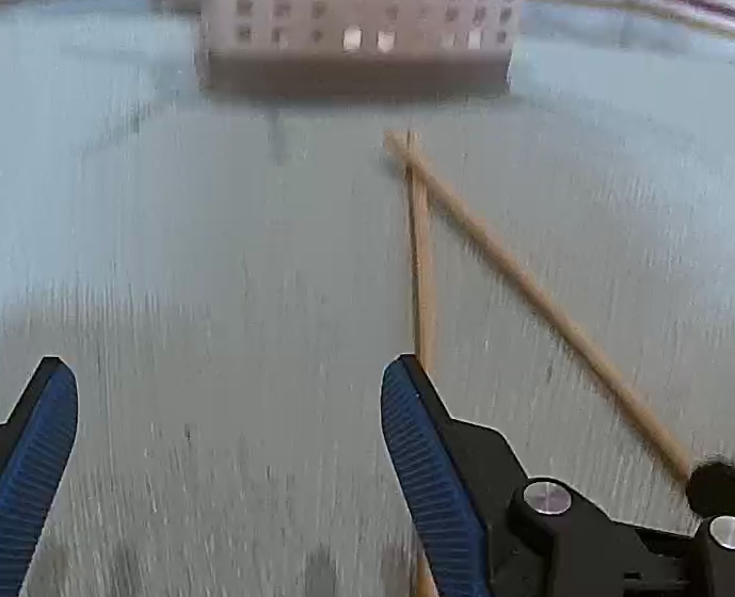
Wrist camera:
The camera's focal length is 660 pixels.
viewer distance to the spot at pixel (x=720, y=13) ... 55.5 centimeters
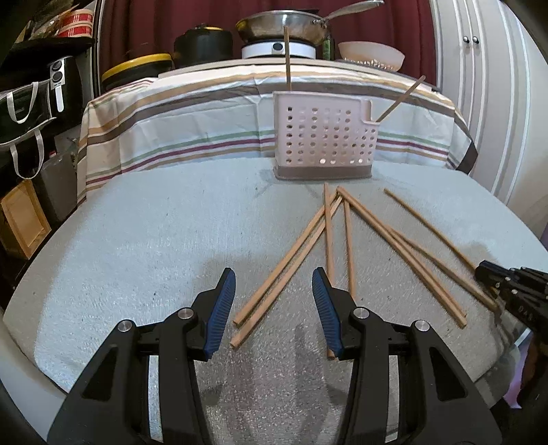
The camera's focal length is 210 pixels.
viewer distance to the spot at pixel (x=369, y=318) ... 7.1 centimeters
